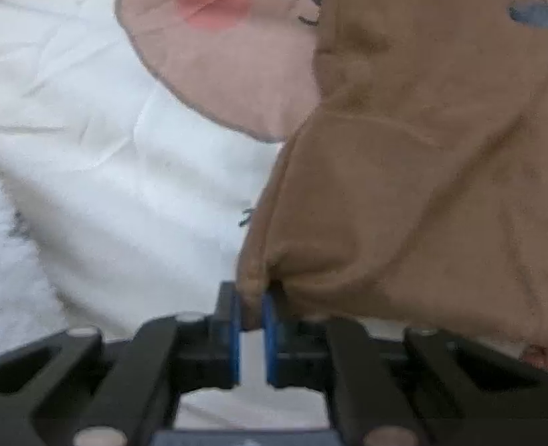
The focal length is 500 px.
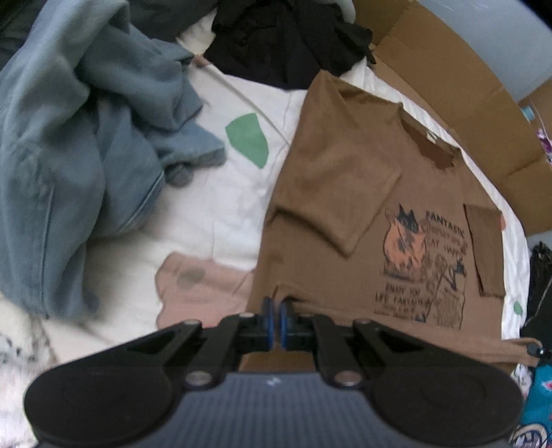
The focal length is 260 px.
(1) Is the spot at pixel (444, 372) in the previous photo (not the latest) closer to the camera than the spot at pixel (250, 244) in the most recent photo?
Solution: yes
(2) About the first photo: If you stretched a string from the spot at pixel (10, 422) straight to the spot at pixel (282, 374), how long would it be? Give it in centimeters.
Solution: 6.0
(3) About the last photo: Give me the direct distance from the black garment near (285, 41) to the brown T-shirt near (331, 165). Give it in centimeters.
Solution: 21.4
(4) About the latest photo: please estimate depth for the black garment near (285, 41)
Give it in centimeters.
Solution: 29.8
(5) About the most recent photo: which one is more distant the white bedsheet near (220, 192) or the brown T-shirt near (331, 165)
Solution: brown T-shirt
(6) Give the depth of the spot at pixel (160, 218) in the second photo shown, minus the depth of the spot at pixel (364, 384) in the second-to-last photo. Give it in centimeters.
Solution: 16.4
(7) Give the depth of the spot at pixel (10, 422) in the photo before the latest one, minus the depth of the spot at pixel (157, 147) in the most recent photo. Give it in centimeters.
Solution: -15.1
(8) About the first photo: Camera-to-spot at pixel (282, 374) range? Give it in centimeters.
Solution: 10.8
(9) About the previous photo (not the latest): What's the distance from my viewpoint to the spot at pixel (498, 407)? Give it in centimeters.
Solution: 7.2
